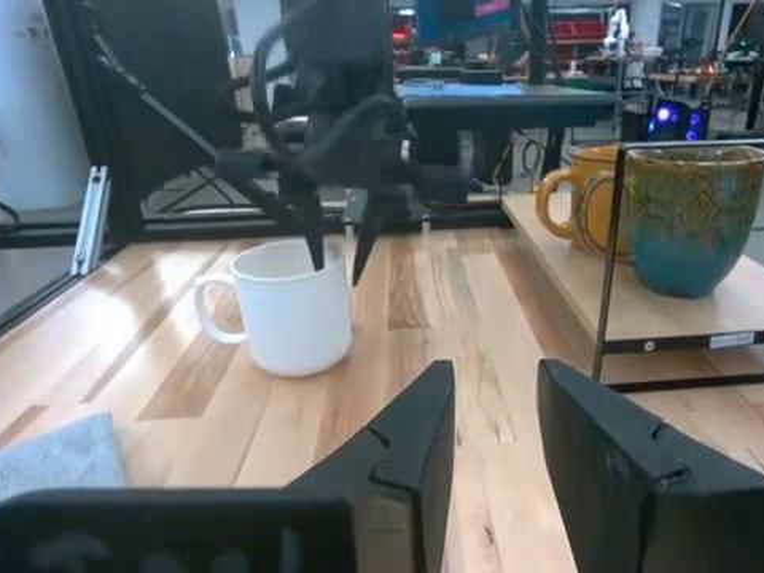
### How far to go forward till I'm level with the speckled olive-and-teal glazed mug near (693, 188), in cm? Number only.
28

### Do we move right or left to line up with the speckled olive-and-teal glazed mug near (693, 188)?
right

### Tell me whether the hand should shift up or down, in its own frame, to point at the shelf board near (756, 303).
down

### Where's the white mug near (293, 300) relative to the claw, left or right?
left

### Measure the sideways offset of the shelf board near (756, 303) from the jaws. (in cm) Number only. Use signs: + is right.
+24

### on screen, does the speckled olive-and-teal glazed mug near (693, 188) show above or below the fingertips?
above

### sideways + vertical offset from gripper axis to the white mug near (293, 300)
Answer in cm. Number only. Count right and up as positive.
(-12, -8)

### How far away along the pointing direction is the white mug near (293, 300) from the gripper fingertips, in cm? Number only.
25

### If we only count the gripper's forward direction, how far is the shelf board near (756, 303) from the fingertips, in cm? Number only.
29

